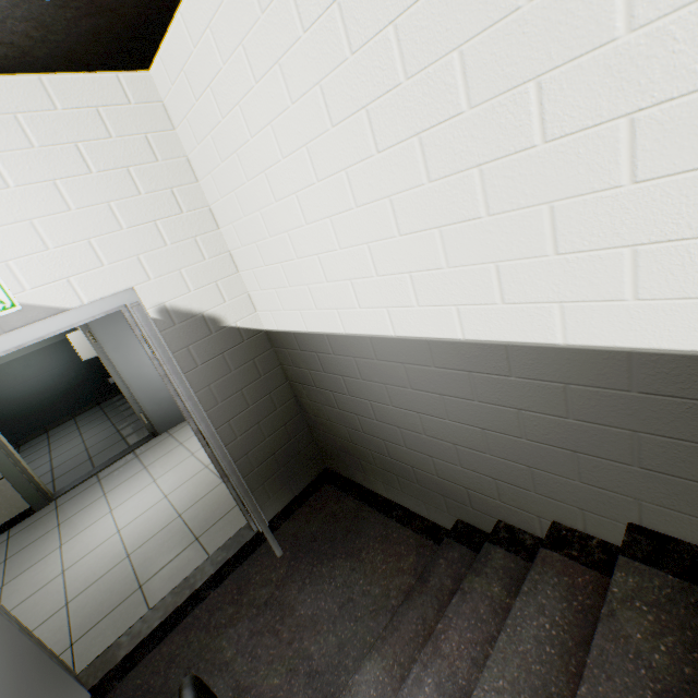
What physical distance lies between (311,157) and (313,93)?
0.25 meters

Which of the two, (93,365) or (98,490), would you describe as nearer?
(98,490)

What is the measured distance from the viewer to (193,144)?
2295 mm

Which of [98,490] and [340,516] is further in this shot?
[98,490]

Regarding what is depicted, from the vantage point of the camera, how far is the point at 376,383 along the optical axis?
2178mm

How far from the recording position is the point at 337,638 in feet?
6.68

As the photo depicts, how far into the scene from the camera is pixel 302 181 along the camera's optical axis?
5.81 ft

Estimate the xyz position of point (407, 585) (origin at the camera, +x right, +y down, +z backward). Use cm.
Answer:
(36, 147, -218)

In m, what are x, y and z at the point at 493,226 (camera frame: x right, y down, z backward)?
(0.51, -0.43, -1.23)

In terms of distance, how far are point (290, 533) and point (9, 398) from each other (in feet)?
24.8

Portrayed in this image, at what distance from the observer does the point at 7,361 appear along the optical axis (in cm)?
691

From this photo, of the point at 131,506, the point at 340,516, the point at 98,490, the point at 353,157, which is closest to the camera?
the point at 353,157

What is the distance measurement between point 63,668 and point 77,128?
10.8 ft

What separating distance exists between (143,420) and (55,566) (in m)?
2.12

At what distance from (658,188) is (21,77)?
9.49ft

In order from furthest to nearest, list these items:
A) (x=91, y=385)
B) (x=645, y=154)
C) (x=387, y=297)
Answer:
(x=91, y=385) > (x=387, y=297) > (x=645, y=154)

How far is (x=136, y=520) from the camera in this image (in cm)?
365

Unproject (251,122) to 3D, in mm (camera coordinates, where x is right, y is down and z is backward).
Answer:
(-509, -1180, -1820)

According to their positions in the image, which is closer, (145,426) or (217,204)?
(217,204)

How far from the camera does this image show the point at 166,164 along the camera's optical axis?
2.33 meters

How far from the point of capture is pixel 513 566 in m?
1.75

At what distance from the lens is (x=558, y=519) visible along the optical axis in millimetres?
1687

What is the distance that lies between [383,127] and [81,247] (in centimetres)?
188
